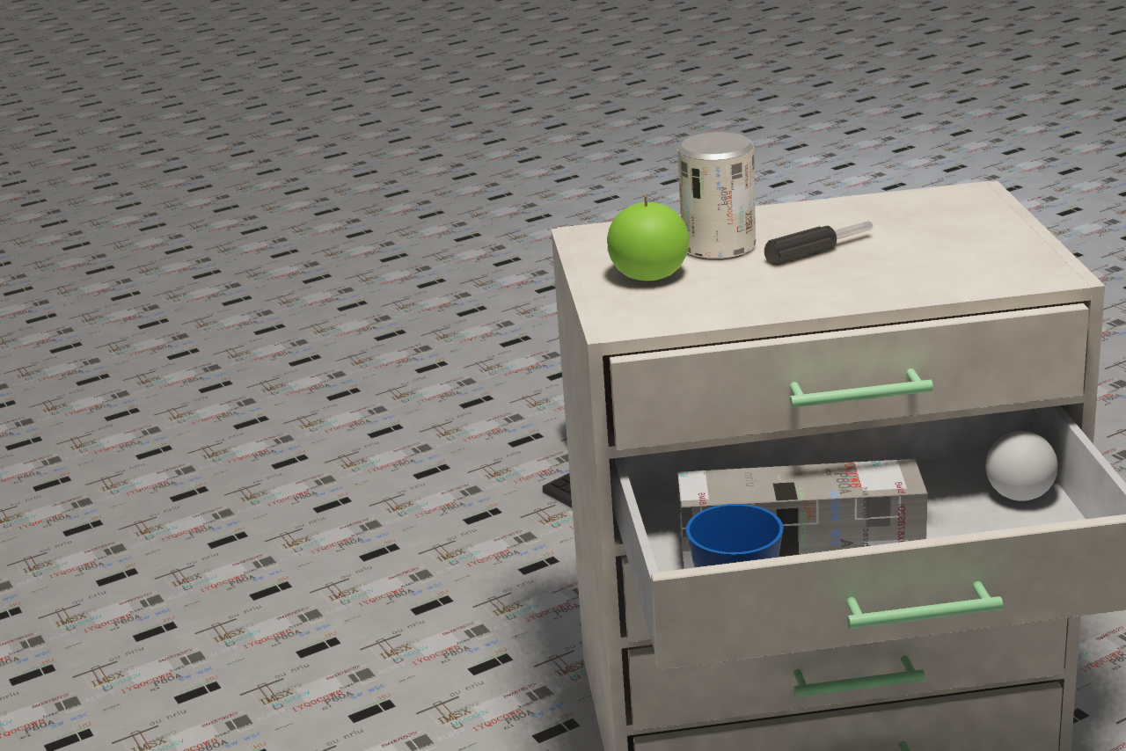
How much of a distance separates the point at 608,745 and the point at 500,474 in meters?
0.692

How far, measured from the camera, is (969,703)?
179.2cm

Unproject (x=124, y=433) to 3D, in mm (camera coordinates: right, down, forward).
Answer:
(-668, 89, 2685)

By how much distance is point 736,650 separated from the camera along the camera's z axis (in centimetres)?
148.8

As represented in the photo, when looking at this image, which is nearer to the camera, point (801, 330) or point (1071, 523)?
point (1071, 523)

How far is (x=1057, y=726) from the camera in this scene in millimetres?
1820

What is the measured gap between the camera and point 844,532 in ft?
5.245

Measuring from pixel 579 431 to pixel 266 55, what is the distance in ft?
9.969

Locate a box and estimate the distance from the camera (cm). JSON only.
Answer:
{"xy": [817, 502], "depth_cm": 158.5}

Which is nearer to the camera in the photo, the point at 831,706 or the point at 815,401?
the point at 815,401

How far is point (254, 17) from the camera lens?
16.230ft

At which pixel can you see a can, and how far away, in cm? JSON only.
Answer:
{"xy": [718, 194], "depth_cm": 169.9}

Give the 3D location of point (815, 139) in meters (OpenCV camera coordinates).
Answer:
(0.528, -0.495, 3.689)

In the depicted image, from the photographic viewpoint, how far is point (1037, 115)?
3.728 metres

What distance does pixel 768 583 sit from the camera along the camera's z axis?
57.58 inches

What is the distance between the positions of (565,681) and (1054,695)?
555mm

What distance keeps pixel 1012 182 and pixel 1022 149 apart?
0.624 ft

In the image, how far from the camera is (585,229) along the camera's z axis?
6.016 feet

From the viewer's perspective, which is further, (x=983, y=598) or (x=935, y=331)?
(x=935, y=331)
